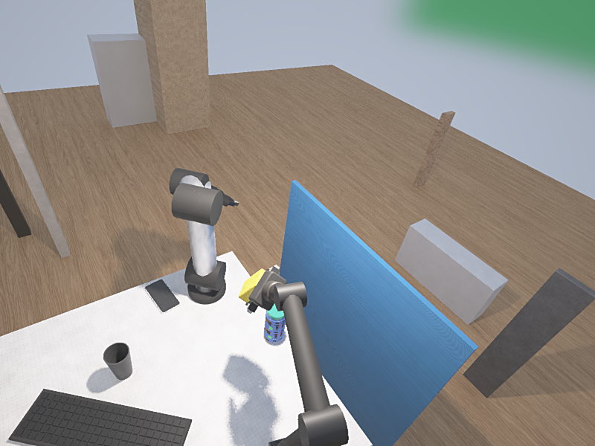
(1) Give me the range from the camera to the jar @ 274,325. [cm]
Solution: Maybe 113 cm.
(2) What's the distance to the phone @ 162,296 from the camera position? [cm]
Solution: Maybe 128 cm.
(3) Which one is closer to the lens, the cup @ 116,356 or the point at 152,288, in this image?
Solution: The cup @ 116,356, it seems.
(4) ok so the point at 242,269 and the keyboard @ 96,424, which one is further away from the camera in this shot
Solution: The point at 242,269 is more distant.
